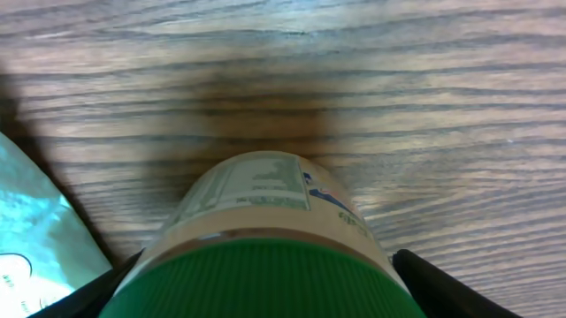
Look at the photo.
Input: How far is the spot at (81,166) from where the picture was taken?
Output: 10.5 cm
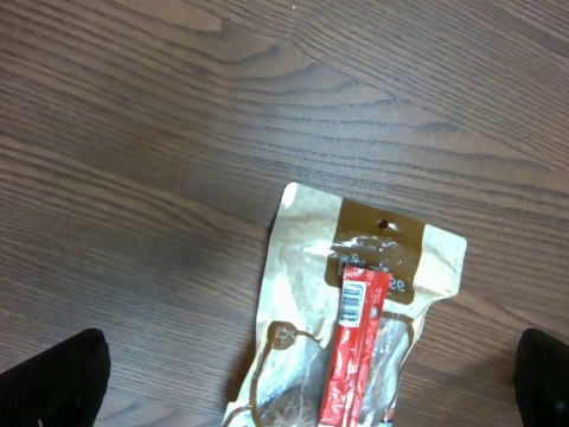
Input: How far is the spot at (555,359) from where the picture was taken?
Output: 7.2 cm
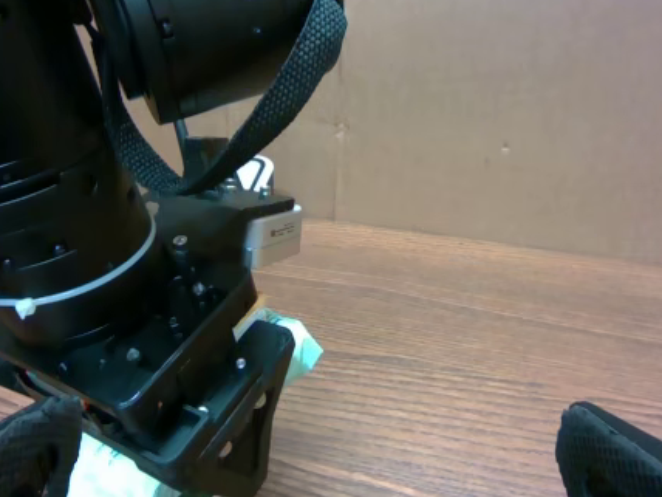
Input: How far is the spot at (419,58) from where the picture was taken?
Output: 54.5 cm
